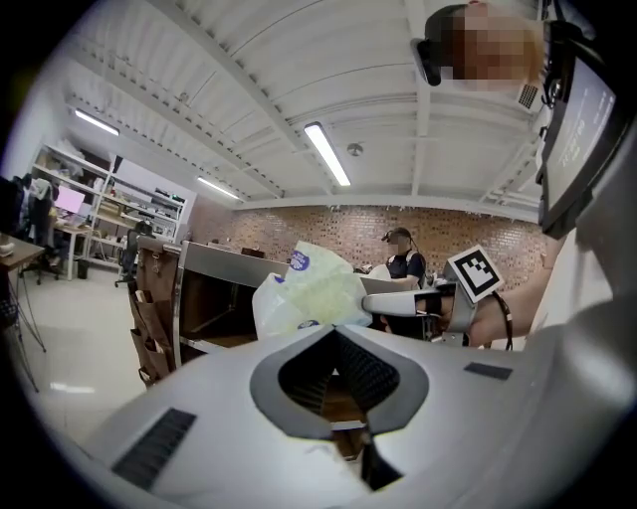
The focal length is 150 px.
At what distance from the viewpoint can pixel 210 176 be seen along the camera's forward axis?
2.826m

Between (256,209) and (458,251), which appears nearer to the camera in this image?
(458,251)

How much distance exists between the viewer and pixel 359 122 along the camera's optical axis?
1439 millimetres

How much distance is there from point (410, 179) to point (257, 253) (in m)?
3.262

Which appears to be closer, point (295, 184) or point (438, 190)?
point (438, 190)

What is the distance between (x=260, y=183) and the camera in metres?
2.886

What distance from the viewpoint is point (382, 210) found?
2586 mm

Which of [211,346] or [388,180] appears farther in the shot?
[388,180]

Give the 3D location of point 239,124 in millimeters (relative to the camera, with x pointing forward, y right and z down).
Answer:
(1562, -1204, -1778)

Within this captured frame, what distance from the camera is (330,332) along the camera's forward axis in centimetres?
9.7

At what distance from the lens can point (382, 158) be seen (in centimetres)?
194.7

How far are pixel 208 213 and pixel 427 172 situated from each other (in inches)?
194.45

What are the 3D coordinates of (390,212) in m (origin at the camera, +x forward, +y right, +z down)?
(2.530, 1.168, -0.701)

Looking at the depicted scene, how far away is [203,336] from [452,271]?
69.0 centimetres

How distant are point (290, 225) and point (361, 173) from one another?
5.745ft

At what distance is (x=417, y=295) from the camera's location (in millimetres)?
168

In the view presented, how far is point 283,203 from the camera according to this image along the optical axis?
332.5 centimetres

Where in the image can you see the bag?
(308,288)
